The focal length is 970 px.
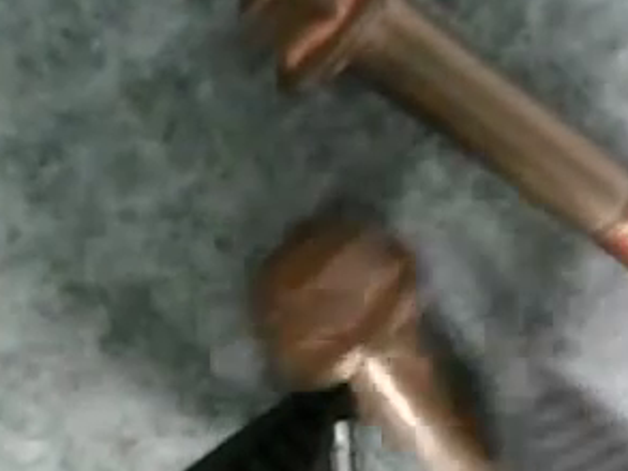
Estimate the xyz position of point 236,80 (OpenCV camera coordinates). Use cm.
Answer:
(-0.8, -1.7, 10.5)

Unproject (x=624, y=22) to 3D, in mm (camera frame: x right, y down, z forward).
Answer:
(35, -24, 107)

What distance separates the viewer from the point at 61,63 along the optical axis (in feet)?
0.336

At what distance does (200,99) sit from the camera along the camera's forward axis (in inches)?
4.13

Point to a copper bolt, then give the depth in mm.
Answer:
(339,300), 105 mm

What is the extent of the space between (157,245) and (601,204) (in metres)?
0.049

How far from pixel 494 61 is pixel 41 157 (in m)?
0.050

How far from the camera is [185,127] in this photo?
0.105 m

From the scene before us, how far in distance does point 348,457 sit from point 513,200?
3.6 centimetres

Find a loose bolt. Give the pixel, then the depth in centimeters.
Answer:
(502, 125), 10.1 centimeters

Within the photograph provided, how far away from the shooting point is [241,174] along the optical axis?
107 millimetres

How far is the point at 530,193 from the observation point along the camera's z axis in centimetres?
10.5

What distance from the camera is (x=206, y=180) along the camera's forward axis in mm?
107

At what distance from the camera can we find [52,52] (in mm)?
102

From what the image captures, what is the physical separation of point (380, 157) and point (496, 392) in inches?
1.32

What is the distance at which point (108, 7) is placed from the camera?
10.1 cm
